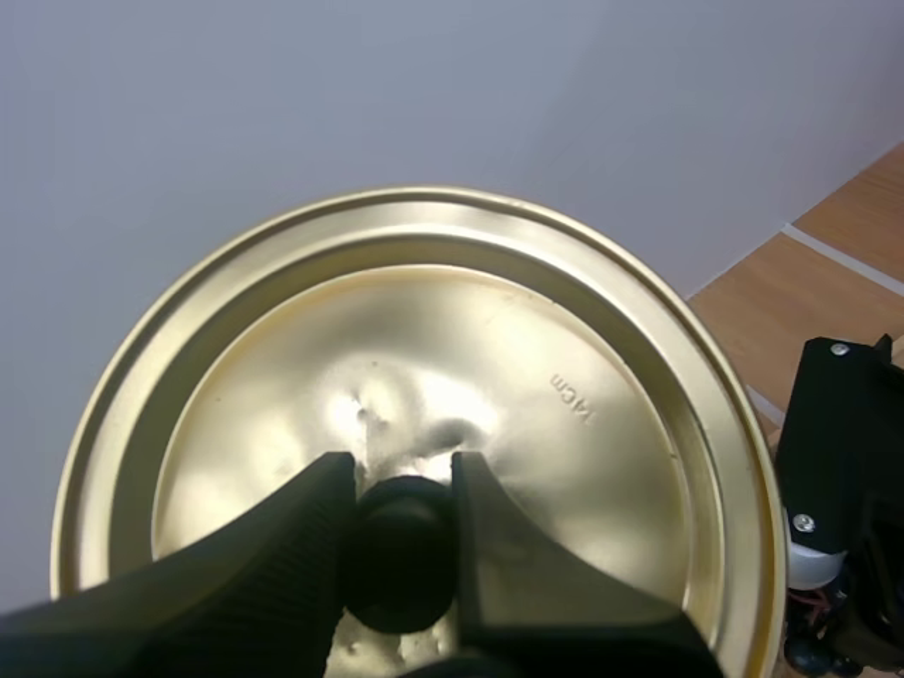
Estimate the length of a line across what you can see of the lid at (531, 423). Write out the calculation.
Physical size ≈ 16.0 cm
Edge pixels: (105, 373), (766, 452)
Size in the image = √((766 - 105)² + (452 - 373)²) = 666 px
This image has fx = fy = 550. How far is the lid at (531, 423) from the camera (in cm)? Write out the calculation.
Distance from the camera = focal length × physical size / size in the image = 550 × 16.0 / 666 = 13.2 cm
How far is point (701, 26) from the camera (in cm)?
34.0
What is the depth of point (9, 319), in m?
0.237
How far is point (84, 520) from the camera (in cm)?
13.3
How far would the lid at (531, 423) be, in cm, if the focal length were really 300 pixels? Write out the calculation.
Distance from the camera = focal length × physical size / size in the image = 300 × 16.0 / 666 = 7.2 cm
